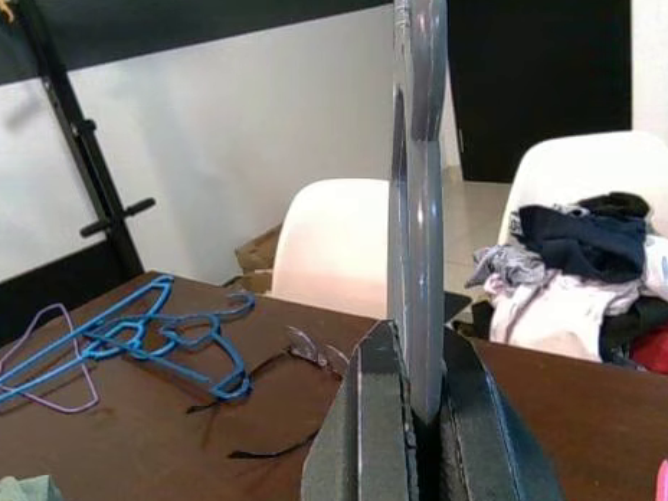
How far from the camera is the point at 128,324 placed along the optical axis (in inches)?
31.93

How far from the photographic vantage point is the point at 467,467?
2.73 inches

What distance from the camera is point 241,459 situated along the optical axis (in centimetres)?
51.7

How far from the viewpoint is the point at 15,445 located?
0.616 m

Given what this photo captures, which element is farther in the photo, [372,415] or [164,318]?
[164,318]

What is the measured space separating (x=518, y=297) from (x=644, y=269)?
0.182 m

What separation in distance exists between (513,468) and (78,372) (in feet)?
2.459

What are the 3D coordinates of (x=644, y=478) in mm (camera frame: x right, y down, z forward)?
(216, 159, 395)

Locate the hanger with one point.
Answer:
(416, 167)

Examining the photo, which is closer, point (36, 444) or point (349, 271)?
point (36, 444)

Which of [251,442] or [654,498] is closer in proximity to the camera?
[654,498]

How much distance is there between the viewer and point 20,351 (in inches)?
31.83

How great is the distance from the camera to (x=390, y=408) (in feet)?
0.256

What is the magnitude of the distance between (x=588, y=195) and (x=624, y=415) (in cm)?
64.0

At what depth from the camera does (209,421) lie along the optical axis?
1.904ft

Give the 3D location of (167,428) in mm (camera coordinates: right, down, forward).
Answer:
(-164, 176, 582)

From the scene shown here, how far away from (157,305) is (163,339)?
9.6cm

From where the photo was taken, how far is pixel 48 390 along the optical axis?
27.77 inches
